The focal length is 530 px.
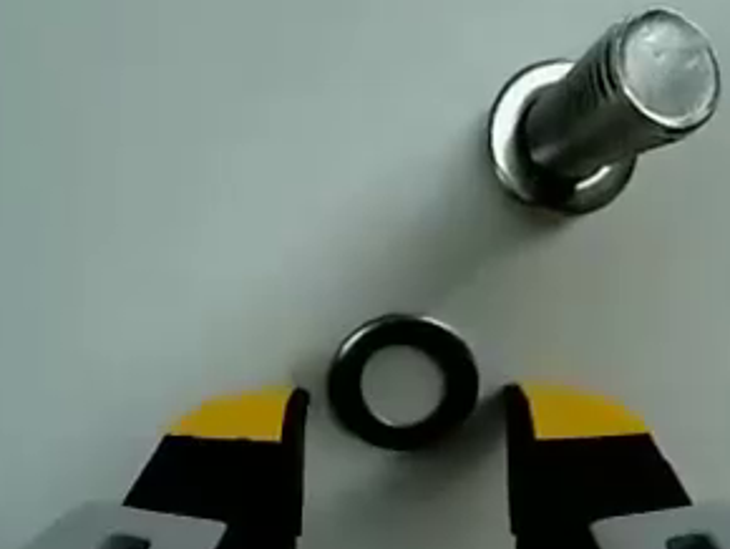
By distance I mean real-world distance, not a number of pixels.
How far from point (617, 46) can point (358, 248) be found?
83 millimetres

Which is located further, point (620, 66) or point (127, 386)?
point (127, 386)

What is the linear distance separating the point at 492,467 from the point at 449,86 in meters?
0.100

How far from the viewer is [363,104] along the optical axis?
129 millimetres

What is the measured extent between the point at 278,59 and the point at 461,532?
0.452 ft

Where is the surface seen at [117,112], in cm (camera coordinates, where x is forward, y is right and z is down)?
(13.4, -7.1, -4.2)

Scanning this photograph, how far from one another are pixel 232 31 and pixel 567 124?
0.307 feet

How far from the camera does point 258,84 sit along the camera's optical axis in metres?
0.131

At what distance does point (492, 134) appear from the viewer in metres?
0.116

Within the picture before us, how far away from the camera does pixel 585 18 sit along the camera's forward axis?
123 millimetres

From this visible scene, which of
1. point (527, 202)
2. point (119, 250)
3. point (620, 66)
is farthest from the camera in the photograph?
point (119, 250)

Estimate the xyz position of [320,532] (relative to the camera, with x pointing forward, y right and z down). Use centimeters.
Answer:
(13.8, -1.3, 7.4)

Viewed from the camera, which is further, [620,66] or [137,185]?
[137,185]

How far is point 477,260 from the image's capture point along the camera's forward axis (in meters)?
0.130

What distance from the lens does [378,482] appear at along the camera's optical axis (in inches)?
5.35

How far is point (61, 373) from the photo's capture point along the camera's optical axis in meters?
0.141

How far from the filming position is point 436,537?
13.6 cm

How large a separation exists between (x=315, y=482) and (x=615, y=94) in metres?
0.119

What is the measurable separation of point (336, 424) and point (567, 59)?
0.370 feet

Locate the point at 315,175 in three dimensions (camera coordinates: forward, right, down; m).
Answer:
(0.131, -0.012, -0.025)

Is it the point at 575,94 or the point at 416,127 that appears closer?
the point at 575,94

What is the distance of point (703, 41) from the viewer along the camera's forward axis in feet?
0.194

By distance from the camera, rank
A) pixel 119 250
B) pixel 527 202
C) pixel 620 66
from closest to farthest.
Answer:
pixel 620 66, pixel 527 202, pixel 119 250
